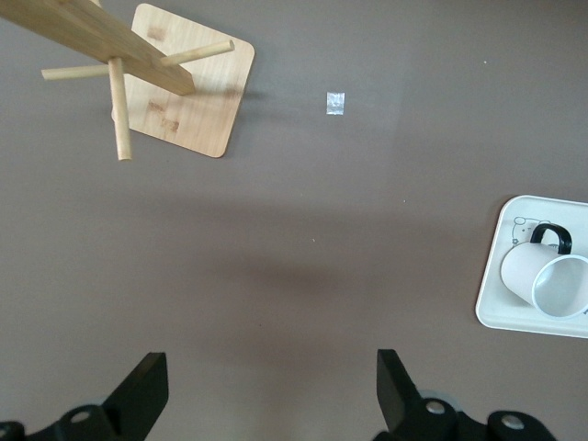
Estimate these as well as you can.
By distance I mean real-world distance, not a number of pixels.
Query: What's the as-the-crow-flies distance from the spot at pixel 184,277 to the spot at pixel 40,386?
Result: 0.311 m
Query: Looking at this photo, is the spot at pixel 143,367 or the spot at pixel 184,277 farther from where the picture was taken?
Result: The spot at pixel 184,277
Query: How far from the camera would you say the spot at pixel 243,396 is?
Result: 0.598 m
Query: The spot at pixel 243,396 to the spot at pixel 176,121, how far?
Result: 0.453 m
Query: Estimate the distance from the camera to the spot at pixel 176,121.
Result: 0.494 m
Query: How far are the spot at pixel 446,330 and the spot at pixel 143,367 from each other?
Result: 0.554 m
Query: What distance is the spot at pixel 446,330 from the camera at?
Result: 0.583 m
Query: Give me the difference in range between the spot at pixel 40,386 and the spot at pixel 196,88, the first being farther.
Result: 0.098 m
